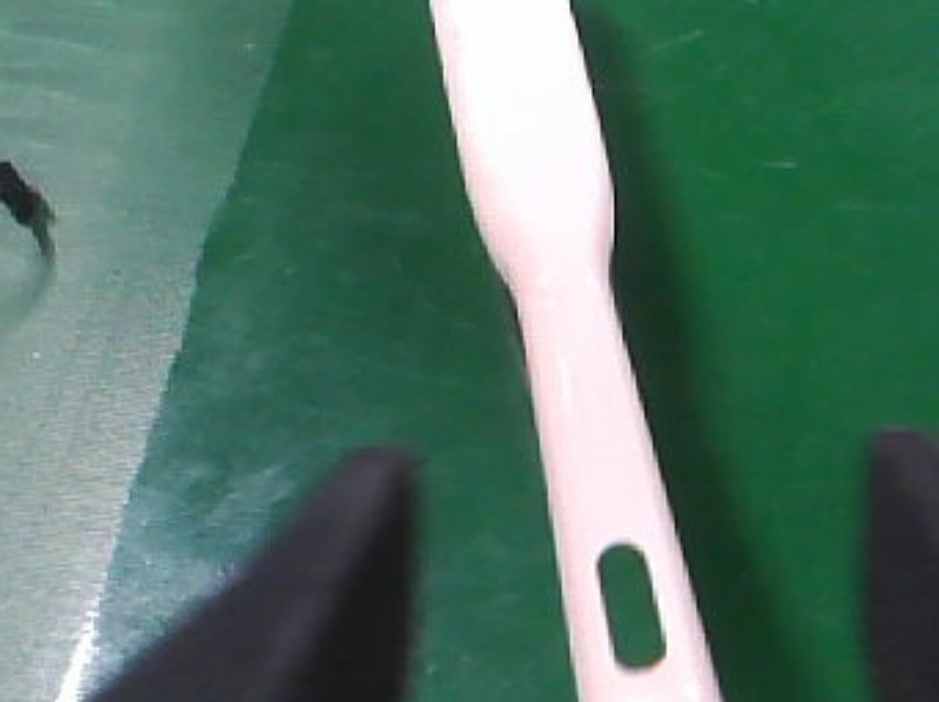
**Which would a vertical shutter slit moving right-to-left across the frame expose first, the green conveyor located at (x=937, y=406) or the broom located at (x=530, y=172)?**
The green conveyor.

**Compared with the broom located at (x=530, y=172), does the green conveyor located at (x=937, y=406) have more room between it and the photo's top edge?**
Yes.

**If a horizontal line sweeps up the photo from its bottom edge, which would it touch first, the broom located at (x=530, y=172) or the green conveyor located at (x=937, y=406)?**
The green conveyor.

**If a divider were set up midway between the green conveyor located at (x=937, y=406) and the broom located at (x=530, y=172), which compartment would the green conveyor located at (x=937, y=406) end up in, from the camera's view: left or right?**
Right.

